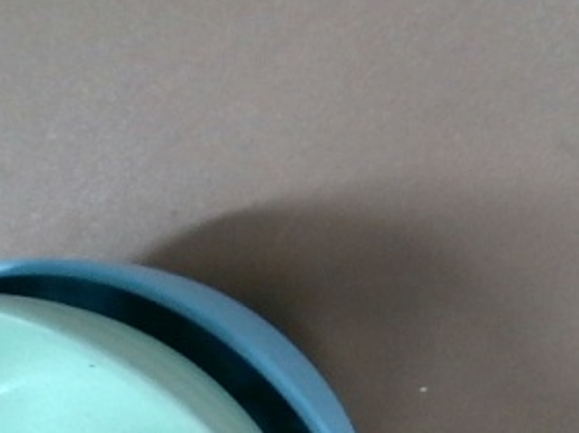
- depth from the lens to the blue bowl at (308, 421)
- 160 mm.
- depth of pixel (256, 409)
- 172 mm.
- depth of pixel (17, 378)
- 180 mm.
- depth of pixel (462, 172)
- 187 mm.
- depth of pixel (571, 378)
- 185 mm.
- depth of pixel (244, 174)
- 203 mm.
